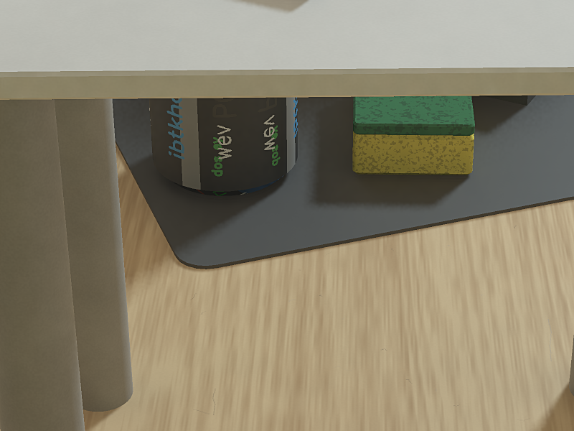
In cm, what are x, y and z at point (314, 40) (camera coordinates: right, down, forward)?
(0.7, -4.6, 43.6)

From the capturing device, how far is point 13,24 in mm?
446

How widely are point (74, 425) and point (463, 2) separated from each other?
0.17 m

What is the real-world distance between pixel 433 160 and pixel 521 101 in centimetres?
9.1

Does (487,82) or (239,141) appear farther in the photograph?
(239,141)

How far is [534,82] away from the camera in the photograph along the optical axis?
0.42 meters

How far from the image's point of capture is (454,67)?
1.382 feet

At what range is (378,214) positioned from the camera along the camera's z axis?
761mm

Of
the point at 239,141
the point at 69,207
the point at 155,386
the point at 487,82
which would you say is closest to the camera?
the point at 487,82

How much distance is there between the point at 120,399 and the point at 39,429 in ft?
0.52

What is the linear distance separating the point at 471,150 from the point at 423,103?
0.03 meters

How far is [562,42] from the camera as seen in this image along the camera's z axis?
434 mm

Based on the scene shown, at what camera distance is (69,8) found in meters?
0.46

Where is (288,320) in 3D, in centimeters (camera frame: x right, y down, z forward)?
(0.1, 4.4, 69.2)

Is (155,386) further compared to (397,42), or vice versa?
(155,386)

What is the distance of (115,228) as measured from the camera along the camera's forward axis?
1.985 ft

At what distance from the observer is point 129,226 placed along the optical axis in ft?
2.49

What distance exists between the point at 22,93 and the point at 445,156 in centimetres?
38.8

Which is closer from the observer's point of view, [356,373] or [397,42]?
[397,42]

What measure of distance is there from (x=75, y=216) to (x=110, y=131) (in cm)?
3.4

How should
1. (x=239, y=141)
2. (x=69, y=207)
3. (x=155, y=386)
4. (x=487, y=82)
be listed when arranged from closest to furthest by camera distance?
(x=487, y=82) < (x=69, y=207) < (x=155, y=386) < (x=239, y=141)

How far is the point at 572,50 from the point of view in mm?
429

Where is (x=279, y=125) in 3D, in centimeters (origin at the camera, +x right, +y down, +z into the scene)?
(-0.3, -4.2, 76.4)
